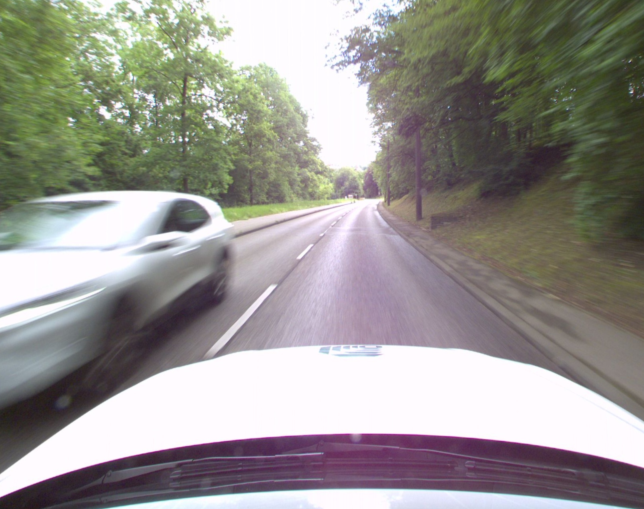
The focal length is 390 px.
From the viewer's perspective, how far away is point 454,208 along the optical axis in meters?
16.7

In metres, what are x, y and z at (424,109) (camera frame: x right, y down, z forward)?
(3.90, -5.42, 13.96)

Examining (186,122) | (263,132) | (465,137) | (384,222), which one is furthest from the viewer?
(263,132)

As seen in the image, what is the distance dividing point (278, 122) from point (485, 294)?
2127 inches

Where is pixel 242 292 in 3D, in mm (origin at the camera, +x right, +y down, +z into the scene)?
(-1305, 591, 6658)

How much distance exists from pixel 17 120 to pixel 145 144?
798 inches

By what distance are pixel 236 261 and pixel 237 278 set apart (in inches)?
11.2

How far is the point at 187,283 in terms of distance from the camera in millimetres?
4720

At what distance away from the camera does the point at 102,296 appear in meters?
3.60

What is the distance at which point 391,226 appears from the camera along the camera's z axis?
19837mm

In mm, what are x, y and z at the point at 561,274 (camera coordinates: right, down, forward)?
(3813, 316, 6073)

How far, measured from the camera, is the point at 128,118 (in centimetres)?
3482

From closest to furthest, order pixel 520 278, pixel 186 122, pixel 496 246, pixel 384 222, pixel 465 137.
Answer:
pixel 520 278 < pixel 496 246 < pixel 465 137 < pixel 384 222 < pixel 186 122

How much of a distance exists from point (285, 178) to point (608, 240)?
66.2 meters

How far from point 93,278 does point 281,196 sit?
6722 centimetres

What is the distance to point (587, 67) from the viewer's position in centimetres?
345

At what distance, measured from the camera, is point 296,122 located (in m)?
57.0

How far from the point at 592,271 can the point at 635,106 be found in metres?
2.53

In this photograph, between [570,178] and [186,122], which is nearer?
[570,178]

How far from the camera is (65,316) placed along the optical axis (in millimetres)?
3518

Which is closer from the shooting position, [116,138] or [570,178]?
[570,178]

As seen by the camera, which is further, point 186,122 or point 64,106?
point 186,122

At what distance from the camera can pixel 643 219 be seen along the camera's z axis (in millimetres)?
5866
